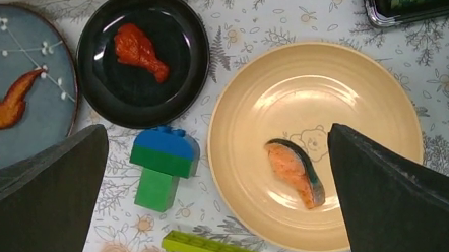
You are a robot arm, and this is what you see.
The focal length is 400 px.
Query: Please report the distance between the fingertips and the beige plate near (x=298, y=88).
(A) 10.5 inches (B) 17.7 inches (C) 3.7 inches (D) 6.2 inches
Result: (A)
